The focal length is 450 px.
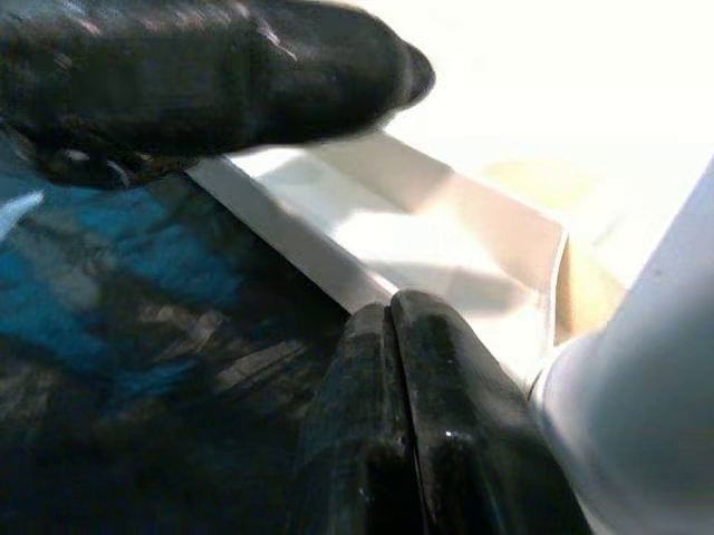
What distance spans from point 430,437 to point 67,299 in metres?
0.172

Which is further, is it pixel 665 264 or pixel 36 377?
pixel 36 377

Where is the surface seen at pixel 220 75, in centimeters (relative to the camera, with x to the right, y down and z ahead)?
(-2.3, -3.2, 7.6)

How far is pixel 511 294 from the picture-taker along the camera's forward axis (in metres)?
0.193

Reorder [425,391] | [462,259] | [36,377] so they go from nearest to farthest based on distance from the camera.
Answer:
1. [425,391]
2. [36,377]
3. [462,259]

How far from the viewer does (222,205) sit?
0.212m

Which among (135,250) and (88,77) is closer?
(88,77)

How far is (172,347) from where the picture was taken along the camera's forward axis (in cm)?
16.3

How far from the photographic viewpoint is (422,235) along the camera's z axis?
215 millimetres

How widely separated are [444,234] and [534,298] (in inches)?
1.99

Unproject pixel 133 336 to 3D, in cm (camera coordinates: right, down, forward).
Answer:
(-8.3, 2.7, 16.6)

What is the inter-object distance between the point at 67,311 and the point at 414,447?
0.164 m

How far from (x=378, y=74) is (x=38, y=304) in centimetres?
15.5

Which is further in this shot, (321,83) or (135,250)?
(135,250)

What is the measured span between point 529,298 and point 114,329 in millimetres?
167

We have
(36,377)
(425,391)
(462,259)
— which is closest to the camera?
(425,391)

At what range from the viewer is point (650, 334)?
6.5 cm

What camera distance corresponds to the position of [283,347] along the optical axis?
0.542 feet

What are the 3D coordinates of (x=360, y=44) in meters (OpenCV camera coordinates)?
(0.001, -0.039, 0.079)

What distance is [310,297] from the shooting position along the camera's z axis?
0.605 feet

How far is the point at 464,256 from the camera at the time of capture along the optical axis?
206mm

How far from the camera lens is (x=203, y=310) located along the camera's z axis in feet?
0.569

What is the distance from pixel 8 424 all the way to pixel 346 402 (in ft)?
0.413
